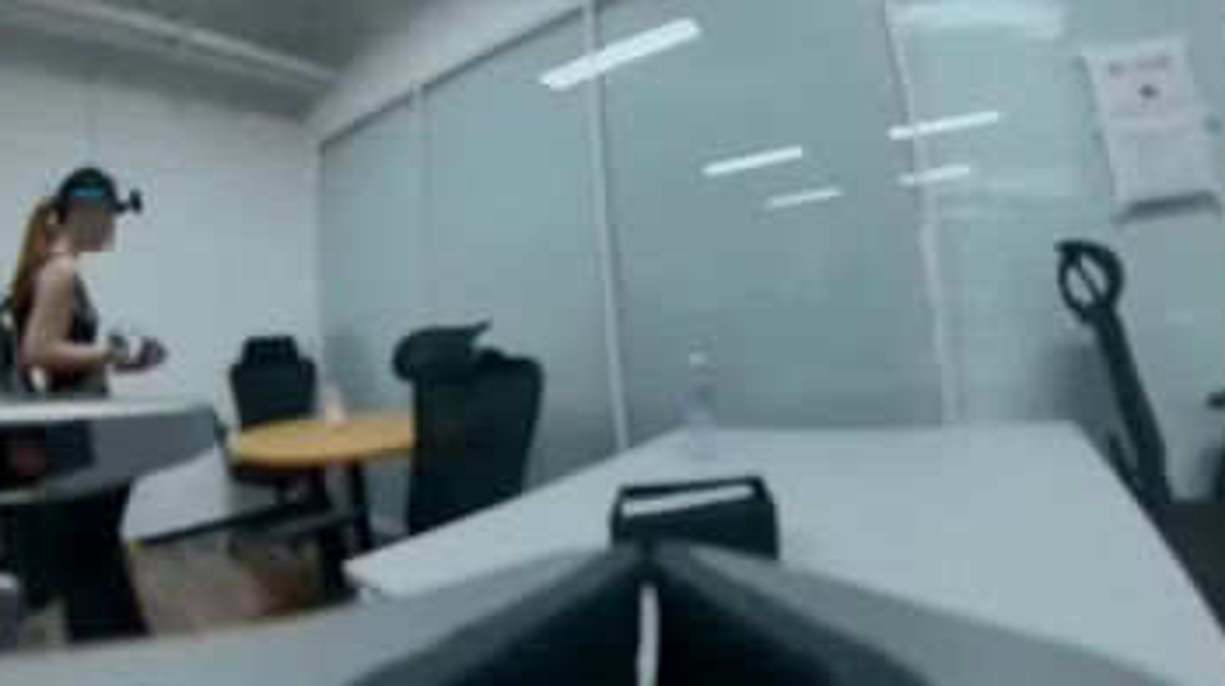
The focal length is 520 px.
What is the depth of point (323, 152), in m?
3.030
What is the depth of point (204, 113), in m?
2.629
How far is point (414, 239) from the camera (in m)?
2.496
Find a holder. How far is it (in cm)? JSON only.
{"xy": [691, 523], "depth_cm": 58.6}
